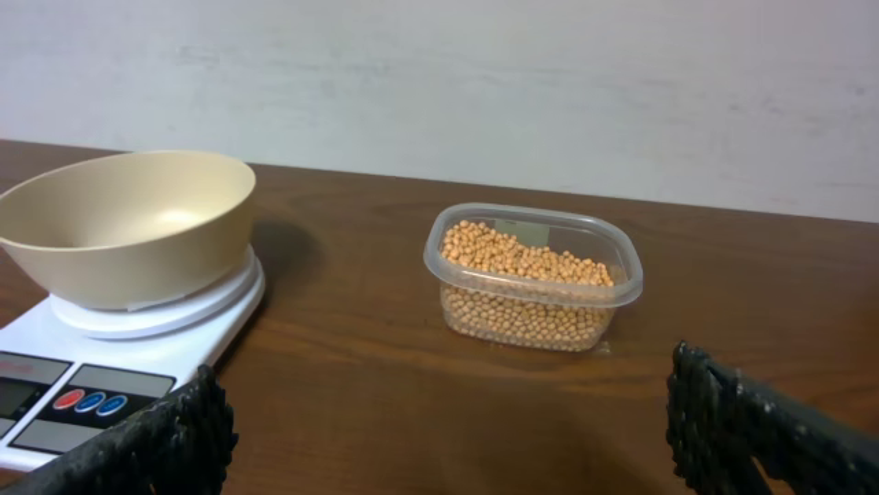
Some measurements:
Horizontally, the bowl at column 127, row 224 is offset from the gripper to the left.
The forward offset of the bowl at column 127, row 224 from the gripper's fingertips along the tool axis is 27.9 centimetres.
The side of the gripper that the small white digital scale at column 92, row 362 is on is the left.
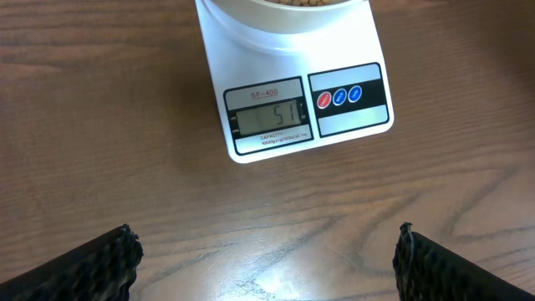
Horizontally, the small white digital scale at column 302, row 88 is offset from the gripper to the right.
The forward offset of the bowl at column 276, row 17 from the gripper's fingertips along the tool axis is 10.7 centimetres.
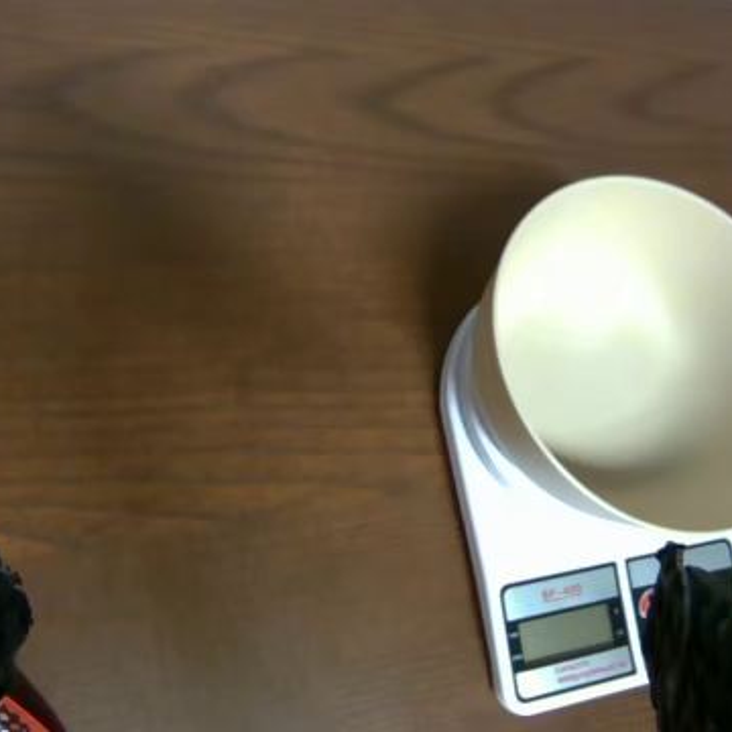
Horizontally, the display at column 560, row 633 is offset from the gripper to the right.
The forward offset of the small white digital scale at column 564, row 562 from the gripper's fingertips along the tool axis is 18.4 centimetres.
